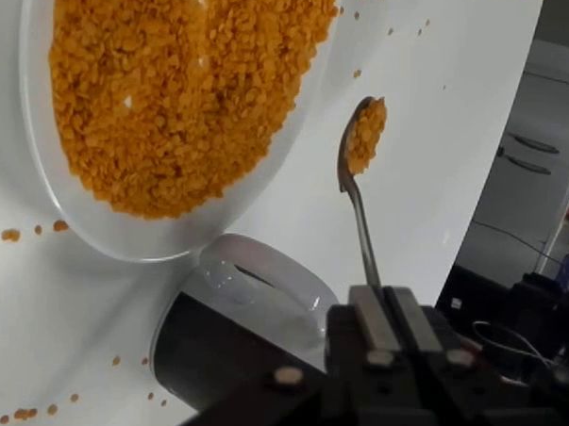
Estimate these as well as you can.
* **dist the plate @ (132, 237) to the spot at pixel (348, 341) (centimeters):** 14.4
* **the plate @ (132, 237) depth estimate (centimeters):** 25.9
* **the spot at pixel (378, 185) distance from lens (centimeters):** 53.6
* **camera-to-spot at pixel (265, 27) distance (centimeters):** 28.1
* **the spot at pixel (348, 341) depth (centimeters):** 13.6
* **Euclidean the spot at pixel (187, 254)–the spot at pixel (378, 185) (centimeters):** 25.3
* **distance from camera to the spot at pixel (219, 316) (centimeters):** 31.4
